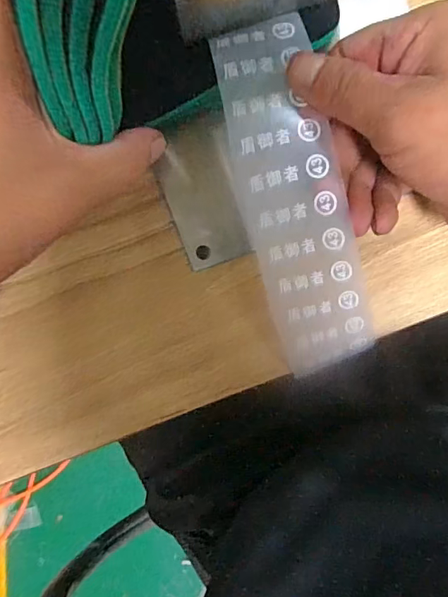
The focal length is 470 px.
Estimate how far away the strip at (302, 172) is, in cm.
21.9
